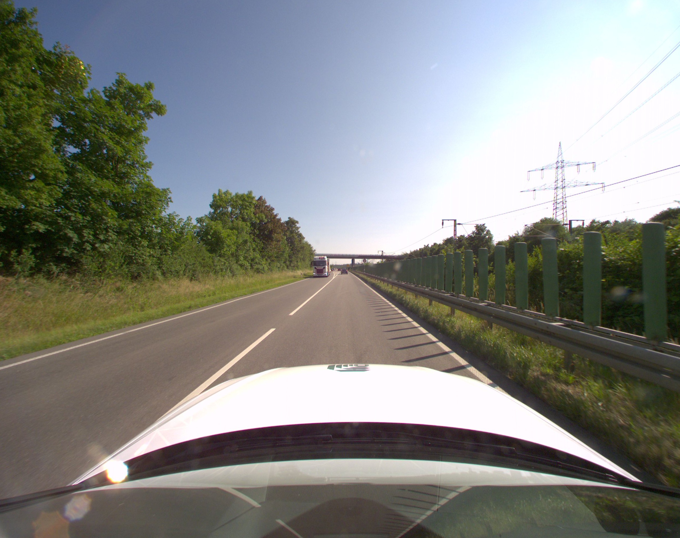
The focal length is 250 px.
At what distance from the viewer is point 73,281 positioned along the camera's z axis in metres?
10.0

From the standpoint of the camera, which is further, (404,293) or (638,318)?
(404,293)

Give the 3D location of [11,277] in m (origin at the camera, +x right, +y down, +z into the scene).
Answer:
(-11.60, 0.32, 8.85)

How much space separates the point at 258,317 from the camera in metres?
8.02

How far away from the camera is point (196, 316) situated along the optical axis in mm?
8403

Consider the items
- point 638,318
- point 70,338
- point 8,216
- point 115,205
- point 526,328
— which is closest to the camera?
point 638,318

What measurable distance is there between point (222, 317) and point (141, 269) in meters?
8.11

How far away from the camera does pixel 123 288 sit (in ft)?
36.4

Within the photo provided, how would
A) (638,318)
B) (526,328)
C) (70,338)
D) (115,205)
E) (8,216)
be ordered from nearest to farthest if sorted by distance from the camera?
(638,318), (526,328), (70,338), (8,216), (115,205)

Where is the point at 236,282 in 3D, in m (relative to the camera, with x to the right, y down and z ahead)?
(-9.20, 1.24, 21.56)

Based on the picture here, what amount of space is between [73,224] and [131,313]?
12.5 feet

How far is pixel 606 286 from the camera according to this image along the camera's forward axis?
4.98 meters

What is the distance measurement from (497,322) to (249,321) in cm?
625

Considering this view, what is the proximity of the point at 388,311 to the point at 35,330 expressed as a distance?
32.6 ft

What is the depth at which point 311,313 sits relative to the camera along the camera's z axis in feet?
28.7

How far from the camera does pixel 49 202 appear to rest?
8833 mm

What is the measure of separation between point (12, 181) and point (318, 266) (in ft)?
122

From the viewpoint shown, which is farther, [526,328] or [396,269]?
[396,269]

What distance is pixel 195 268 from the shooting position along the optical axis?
17407mm

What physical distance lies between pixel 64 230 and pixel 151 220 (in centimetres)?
580

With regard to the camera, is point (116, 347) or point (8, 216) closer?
point (116, 347)

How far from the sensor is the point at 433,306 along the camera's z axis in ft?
28.8

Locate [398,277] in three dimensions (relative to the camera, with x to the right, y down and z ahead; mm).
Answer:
(3208, 602, 15296)
